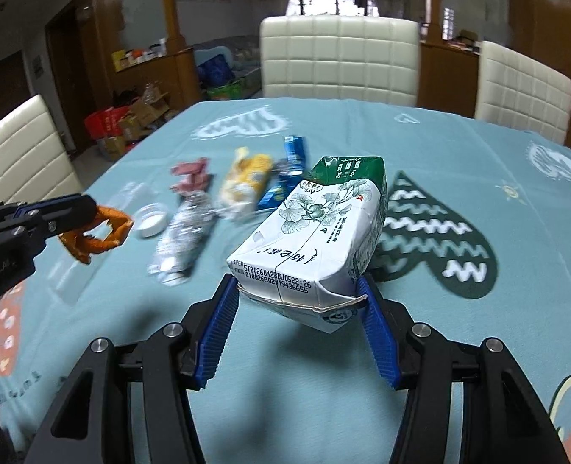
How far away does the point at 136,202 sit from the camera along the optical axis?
0.255m

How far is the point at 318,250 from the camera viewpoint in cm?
10.9

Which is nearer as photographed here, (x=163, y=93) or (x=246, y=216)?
(x=246, y=216)

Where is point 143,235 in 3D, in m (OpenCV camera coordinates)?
(-0.140, 0.005, 0.230)

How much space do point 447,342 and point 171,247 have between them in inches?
7.34

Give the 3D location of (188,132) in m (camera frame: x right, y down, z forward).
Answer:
(-0.173, -0.173, 0.416)

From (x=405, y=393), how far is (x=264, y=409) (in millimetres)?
81

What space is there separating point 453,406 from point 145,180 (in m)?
0.394

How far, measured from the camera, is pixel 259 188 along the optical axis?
0.245 meters

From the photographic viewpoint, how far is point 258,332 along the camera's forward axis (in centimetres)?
16.0

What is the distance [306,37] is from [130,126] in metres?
2.021

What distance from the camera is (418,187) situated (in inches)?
9.97

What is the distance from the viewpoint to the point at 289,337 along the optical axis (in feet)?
0.510

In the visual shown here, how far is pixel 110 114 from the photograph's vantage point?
180.1cm

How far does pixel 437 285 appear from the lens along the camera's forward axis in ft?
0.553

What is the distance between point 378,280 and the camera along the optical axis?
0.588ft

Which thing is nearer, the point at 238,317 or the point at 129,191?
the point at 238,317

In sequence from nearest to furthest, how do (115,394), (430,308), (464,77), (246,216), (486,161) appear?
(115,394), (430,308), (246,216), (486,161), (464,77)

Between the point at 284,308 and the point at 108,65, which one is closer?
the point at 284,308

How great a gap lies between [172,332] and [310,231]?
7.4 centimetres

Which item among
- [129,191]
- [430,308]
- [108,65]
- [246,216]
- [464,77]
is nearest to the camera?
[430,308]

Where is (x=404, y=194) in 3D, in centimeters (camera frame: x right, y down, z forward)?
(12.1, -3.7, 24.5)

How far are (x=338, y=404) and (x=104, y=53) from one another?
112.86 inches
